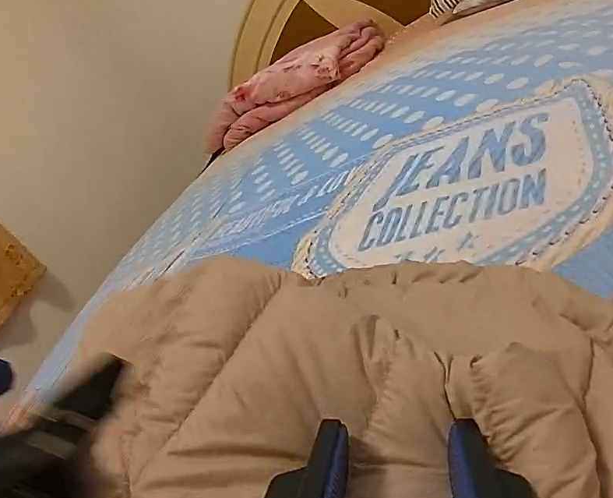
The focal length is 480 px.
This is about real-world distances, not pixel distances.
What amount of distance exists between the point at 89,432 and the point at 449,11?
1363 mm

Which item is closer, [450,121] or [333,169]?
[450,121]

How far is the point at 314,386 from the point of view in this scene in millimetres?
123

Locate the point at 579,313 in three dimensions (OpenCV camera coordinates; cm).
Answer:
(10.8, 2.4, 16.6)

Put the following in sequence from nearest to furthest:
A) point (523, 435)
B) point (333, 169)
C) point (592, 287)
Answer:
point (523, 435)
point (592, 287)
point (333, 169)

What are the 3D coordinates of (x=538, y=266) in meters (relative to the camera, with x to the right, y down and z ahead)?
(0.137, 0.009, 0.261)

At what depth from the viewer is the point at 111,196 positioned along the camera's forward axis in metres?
2.163

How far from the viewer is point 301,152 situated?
0.847 meters

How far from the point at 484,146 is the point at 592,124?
11.1 cm

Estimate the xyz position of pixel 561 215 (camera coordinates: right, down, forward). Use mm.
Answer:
(168, -26, 287)

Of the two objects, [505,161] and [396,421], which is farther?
[505,161]

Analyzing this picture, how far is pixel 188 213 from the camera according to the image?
3.514 ft

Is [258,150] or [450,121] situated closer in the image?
[450,121]

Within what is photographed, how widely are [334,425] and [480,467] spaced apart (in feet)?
0.118

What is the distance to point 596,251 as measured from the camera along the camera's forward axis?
24.1 centimetres

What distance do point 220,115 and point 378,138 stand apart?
0.939 meters

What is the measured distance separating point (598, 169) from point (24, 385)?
197.2 centimetres

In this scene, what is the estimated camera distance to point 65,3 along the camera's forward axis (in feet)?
6.911

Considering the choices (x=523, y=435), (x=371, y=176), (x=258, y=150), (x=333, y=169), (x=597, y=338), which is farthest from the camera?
(x=258, y=150)

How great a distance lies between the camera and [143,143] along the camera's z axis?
2371mm

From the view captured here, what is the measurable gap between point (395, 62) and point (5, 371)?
107.6 centimetres

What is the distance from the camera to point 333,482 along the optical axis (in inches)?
3.44

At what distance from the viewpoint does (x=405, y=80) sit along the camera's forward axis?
862mm
